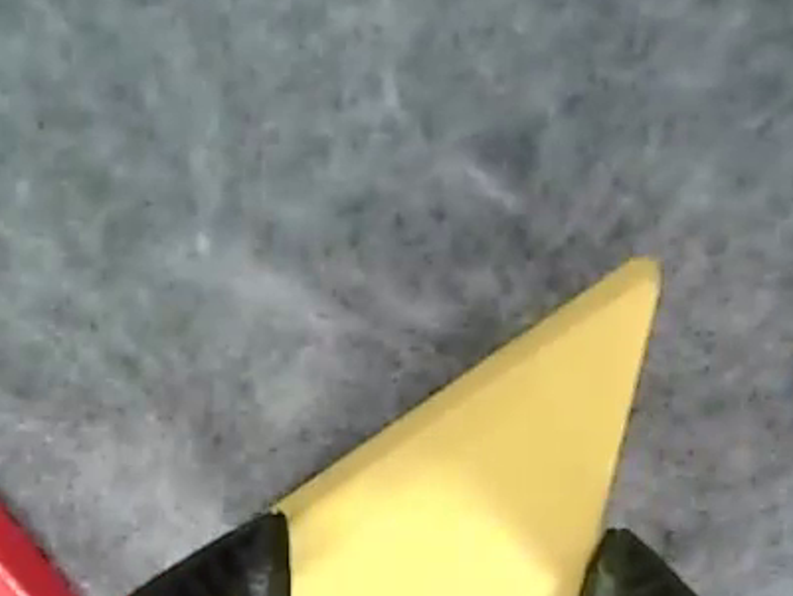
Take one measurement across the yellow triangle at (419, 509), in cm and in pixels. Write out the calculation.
Real span: about 3.8 cm
Edges: (309, 482), (590, 552)
Span in pixels = sqrt((590 - 309)^2 + (552 - 482)^2) = 290 px
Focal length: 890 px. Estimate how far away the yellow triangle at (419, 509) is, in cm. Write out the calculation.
Depth = focal length * real span / span in pixels = 890 * 3.8 / 290 = 11.7 cm
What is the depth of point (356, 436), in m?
0.123
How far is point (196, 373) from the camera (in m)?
0.120
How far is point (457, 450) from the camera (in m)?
0.113
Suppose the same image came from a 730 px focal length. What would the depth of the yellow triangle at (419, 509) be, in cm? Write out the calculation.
Depth = focal length * real span / span in pixels = 730 * 3.8 / 290 = 9.6 cm
